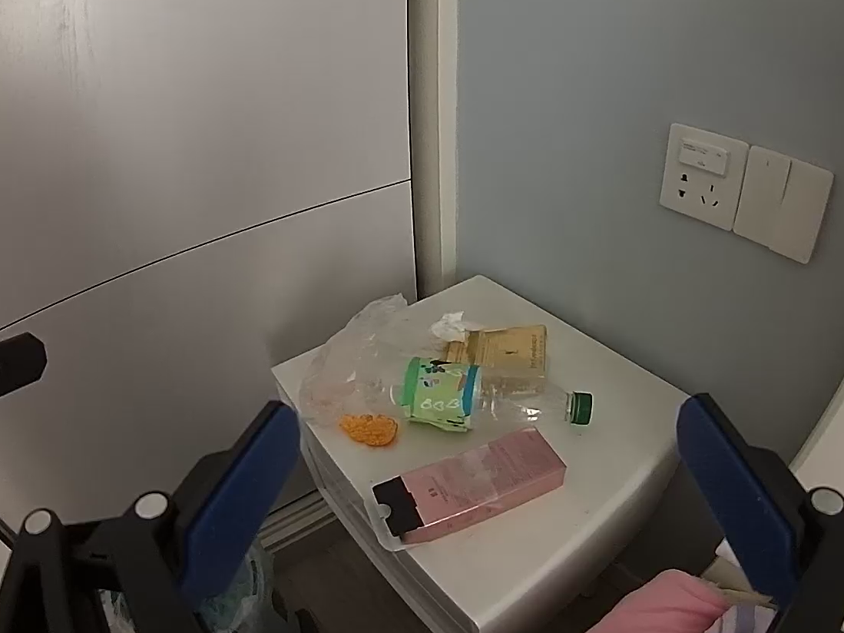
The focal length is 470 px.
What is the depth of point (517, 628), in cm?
38.4
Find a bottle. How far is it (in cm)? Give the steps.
Position in the image: (445, 394)
Edge pixels: (392, 387), (590, 416)
Span in pixels = √((590 − 392)² + (416 − 387)²) = 200 px
Real span ≈ 20.2 cm
Depth = focal length × real span / span in pixels = 470 × 20.2 / 200 = 47.5 cm
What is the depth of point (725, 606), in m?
0.31
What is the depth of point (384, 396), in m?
0.49
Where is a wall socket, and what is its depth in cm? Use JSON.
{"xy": [693, 190], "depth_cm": 44.4}
